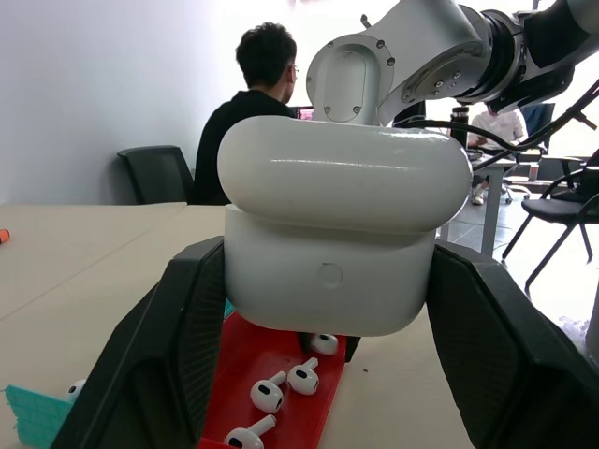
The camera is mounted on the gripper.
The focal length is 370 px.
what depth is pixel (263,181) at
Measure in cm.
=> Approx. 7.6 cm.
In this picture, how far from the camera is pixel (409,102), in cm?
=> Approx. 26.3 cm.
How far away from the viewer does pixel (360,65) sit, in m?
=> Approx. 0.212 m.
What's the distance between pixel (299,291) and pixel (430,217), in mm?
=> Approx. 33 mm.
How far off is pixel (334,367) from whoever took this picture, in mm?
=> Approx. 254 mm.
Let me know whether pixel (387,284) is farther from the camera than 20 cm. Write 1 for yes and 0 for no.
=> 0
